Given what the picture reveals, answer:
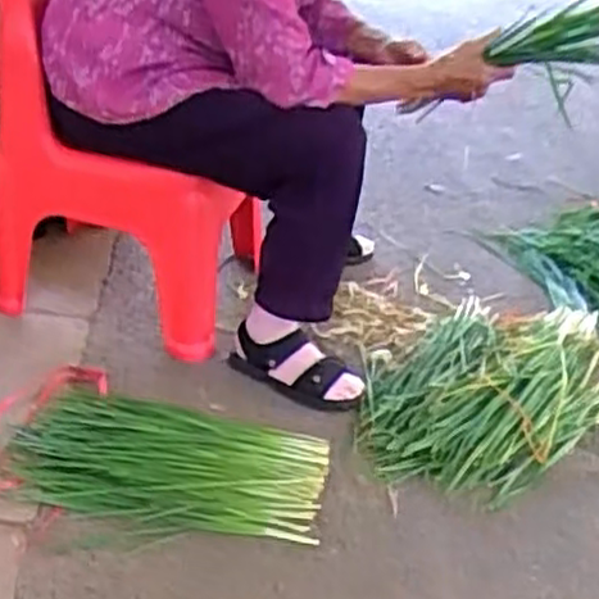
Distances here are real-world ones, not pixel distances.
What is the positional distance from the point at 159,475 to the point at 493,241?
1.048 m

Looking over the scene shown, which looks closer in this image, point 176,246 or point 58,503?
point 58,503

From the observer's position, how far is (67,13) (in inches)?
54.30

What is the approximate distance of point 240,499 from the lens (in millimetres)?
1140

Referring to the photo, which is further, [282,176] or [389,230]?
[389,230]

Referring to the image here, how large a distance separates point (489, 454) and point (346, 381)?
0.240 metres

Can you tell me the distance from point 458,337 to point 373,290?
25.2 centimetres

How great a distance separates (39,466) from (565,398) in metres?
0.789

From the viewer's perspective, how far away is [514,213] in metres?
2.153

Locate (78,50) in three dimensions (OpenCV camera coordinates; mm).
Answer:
(-333, -374, 1338)

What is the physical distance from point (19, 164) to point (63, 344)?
0.305 m

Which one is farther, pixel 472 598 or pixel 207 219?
pixel 207 219

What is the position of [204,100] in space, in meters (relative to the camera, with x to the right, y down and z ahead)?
(-0.132, -0.274, 1.232)

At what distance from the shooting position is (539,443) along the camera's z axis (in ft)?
4.265

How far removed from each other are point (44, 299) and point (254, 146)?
0.584 m

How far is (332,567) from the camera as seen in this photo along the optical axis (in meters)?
1.086

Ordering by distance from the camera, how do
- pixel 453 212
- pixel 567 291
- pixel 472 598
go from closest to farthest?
pixel 472 598, pixel 567 291, pixel 453 212

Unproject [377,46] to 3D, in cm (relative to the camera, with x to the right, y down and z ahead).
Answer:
(12.2, -39.5, 142.4)

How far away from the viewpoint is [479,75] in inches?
50.64

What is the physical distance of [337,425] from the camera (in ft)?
4.353

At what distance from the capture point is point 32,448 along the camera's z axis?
3.968 ft

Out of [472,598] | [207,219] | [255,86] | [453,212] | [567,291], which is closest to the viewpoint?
[472,598]

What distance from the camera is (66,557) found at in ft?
3.486
